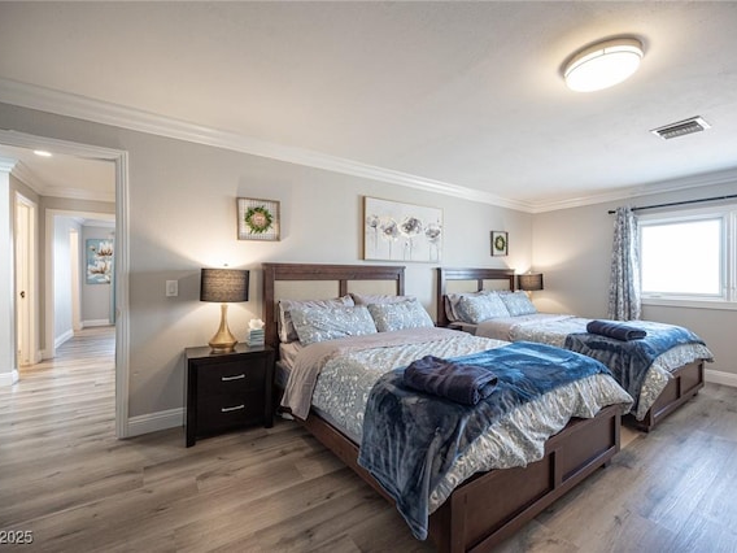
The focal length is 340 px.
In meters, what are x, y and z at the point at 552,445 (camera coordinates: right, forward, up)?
(0.97, 1.75, -0.89)

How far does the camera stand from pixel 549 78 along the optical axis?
2039 millimetres

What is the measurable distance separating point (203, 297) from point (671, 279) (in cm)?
554

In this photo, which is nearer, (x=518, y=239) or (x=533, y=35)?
(x=533, y=35)

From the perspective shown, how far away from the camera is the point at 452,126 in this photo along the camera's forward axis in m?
2.74

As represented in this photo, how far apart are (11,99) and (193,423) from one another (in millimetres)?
2512

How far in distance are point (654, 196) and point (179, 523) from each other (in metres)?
5.87

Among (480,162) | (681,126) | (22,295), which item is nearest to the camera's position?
(681,126)

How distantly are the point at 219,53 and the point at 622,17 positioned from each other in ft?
6.66

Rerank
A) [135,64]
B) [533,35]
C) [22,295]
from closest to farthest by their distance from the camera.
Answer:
1. [533,35]
2. [135,64]
3. [22,295]

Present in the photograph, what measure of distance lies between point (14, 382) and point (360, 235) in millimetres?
4165

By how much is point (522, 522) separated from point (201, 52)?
2.97 metres

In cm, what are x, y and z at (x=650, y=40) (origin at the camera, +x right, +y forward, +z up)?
(144, 169, 120)

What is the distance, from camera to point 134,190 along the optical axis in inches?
105

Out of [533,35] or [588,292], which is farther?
[588,292]

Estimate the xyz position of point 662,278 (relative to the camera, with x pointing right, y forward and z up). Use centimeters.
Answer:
(393, 442, -2)

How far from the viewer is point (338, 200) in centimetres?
364

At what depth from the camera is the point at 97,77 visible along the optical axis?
214 centimetres

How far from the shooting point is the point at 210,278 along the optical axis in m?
2.65

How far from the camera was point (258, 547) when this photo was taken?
1.60 m

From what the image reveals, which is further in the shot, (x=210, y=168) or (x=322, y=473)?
(x=210, y=168)

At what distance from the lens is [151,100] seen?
2421mm

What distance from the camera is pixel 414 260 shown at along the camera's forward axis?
4220 mm
